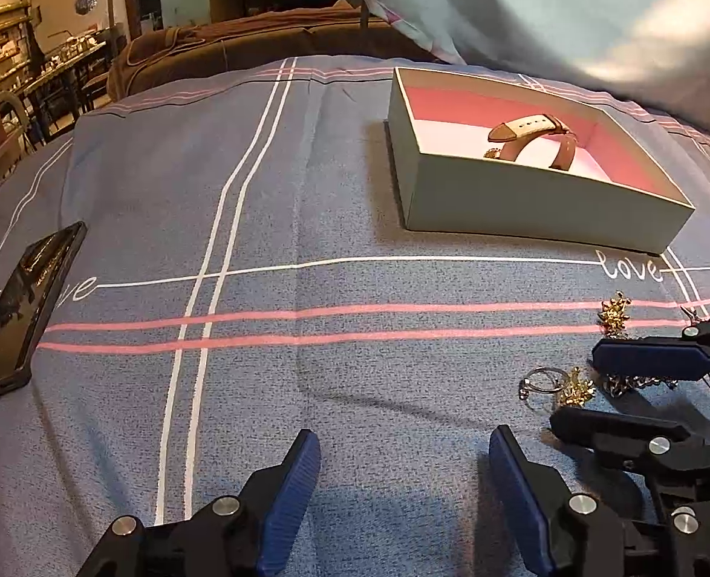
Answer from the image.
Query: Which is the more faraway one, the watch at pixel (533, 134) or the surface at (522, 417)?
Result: watch at pixel (533, 134)
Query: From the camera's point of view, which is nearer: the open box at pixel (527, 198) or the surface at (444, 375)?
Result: surface at (444, 375)
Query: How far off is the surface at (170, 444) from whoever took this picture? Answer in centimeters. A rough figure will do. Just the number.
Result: 13
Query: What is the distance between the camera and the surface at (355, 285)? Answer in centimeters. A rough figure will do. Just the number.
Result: 18
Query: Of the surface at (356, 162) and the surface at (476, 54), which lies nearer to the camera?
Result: surface at (356, 162)
